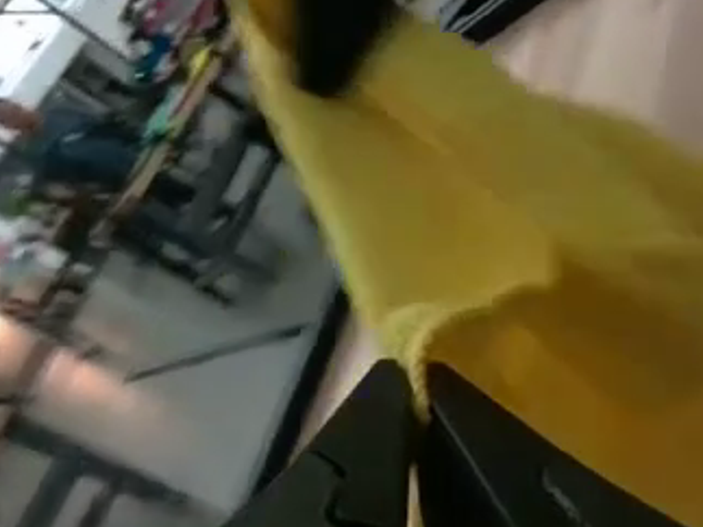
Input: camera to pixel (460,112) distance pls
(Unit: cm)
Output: 14
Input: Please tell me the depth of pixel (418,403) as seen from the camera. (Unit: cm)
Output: 9
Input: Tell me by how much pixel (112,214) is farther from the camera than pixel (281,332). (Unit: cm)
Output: 51
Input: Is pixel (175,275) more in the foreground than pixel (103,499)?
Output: No.
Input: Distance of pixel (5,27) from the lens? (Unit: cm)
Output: 404
